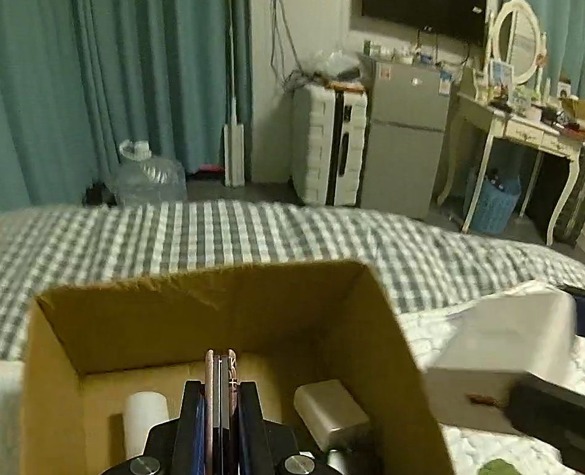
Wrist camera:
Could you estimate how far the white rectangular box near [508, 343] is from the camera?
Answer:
approximately 0.099 metres
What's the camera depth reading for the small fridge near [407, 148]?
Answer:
approximately 1.727 metres
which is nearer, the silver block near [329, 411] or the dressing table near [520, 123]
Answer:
the silver block
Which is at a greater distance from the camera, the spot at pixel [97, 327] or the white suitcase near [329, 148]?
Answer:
the white suitcase near [329, 148]
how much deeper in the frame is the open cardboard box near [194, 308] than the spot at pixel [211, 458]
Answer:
approximately 0.150 metres
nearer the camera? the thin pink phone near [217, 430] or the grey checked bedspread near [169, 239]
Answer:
the thin pink phone
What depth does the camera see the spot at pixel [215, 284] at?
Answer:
approximately 0.226 metres
